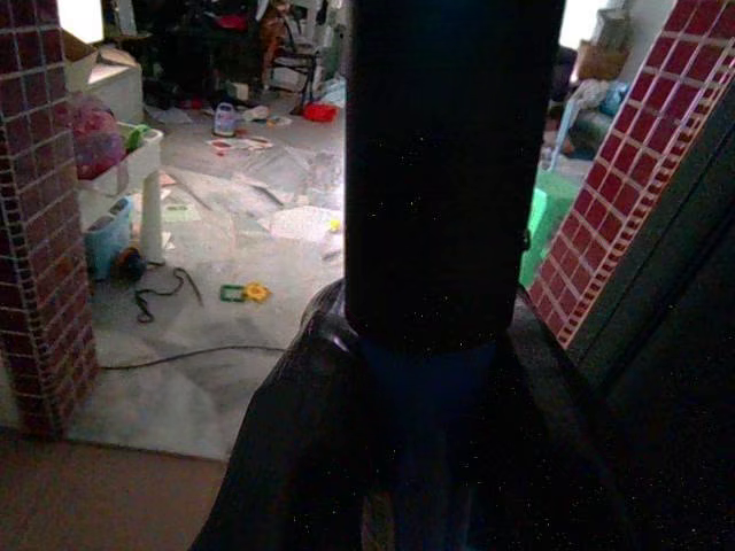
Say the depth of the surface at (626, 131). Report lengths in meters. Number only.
0.76

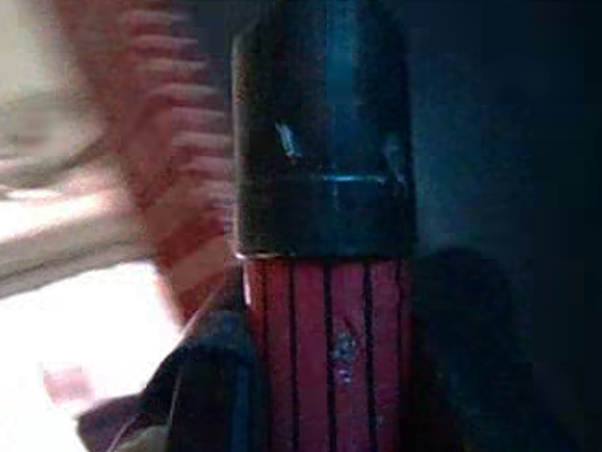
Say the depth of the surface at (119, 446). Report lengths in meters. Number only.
0.07

